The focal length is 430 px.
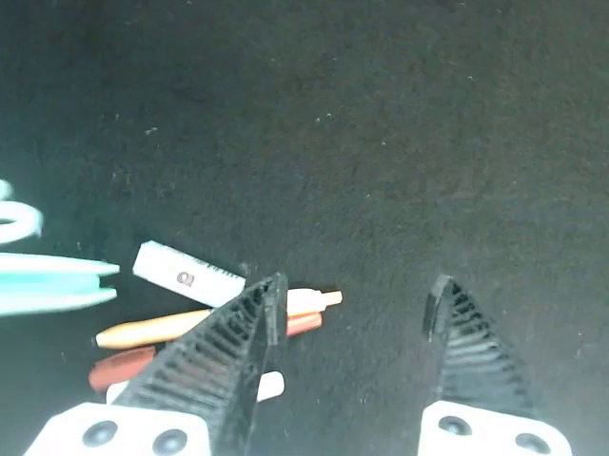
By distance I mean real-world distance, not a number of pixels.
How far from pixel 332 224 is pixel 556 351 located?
6.27 inches

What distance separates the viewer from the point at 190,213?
9.91 inches

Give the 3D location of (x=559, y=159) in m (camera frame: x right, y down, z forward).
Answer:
(0.143, -0.040, 0.252)

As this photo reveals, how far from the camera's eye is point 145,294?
0.259 metres

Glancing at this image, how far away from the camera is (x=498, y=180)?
0.252 m

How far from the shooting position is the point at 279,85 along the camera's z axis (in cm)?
24.3

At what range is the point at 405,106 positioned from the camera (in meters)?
0.246

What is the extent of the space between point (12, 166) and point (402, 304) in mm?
242

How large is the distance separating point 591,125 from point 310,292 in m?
0.191

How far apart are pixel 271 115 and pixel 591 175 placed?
0.191m

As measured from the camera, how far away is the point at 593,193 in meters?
0.255

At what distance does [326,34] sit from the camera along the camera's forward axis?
0.242 metres

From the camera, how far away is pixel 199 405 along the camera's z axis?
0.285ft

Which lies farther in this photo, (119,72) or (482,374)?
(119,72)

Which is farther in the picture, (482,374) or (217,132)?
(217,132)

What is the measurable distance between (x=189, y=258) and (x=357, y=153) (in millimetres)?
117

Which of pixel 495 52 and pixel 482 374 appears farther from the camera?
pixel 495 52

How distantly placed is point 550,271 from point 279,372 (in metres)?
0.176

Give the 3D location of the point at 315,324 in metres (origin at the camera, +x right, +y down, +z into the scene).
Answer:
(0.000, 0.059, 0.261)

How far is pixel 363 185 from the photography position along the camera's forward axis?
0.251 m

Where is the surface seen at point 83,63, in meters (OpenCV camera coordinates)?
(-0.130, -0.093, 0.242)
